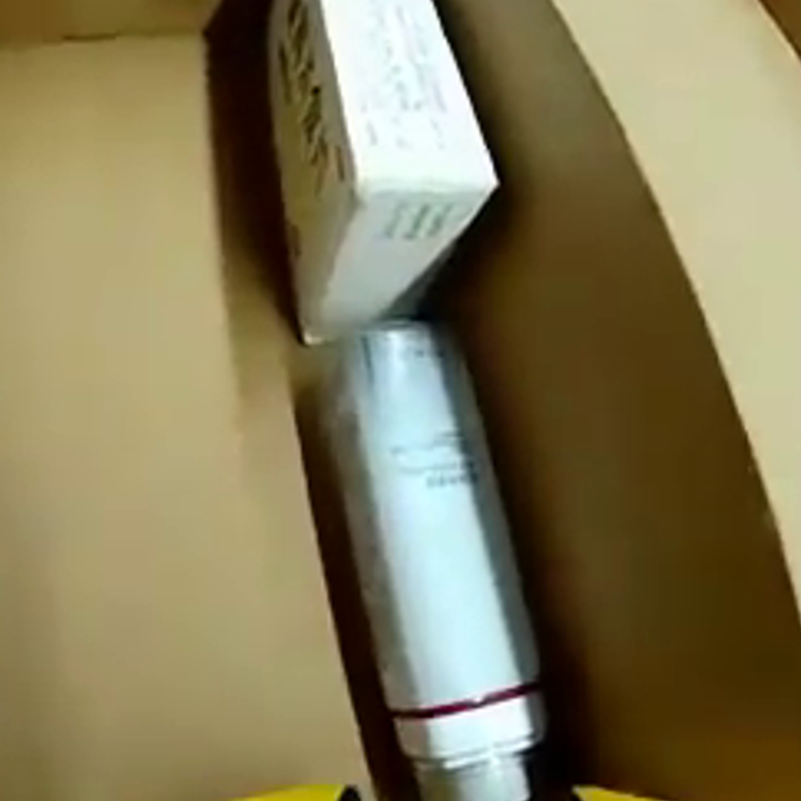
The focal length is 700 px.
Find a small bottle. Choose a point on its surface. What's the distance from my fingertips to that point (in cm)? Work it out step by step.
Where the fingertips would meet: at (493, 765), depth ≈ 12.8 cm
Small bottle: at (405, 431), depth ≈ 13.9 cm
Forward = object depth - fingertip depth = 13.9 - 12.8 = 1.1 cm
Right of the fingertips ≈ -1.7 cm
Down from the fingertips ≈ -6.5 cm
Straight-line distance = √(forward² + right² + down²) = √(1.1² + (-1.7)² + (-6.5)²) = 6.8 cm
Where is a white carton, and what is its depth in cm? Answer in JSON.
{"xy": [385, 160], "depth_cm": 11.4}
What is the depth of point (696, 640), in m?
0.102
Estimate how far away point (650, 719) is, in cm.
11.2
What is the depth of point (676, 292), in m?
0.099
